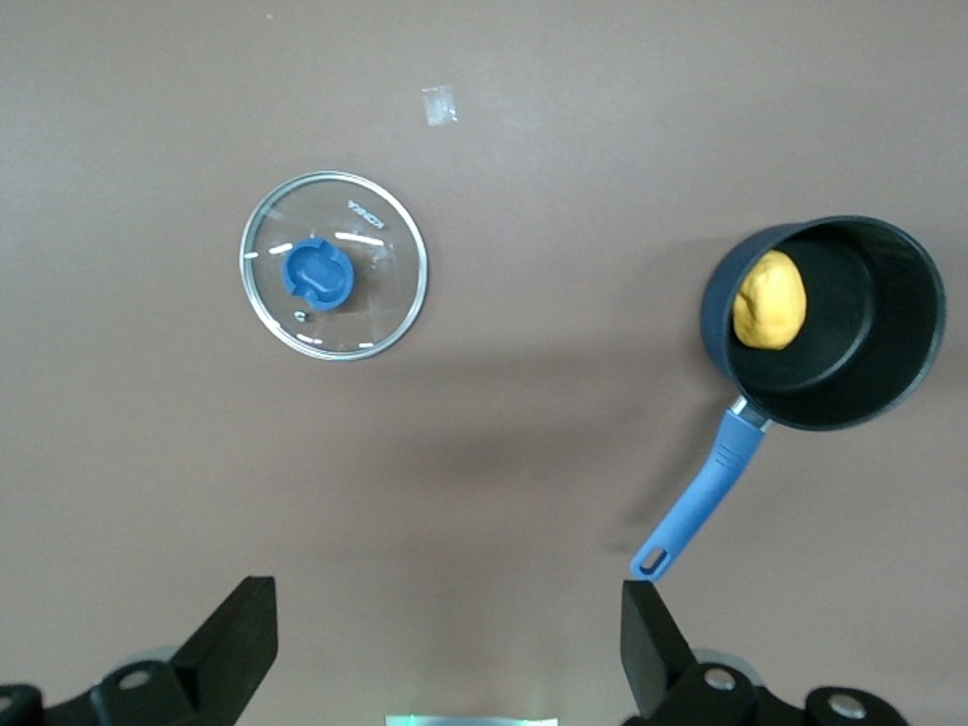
the lid distance from fingertips: 37.7 cm
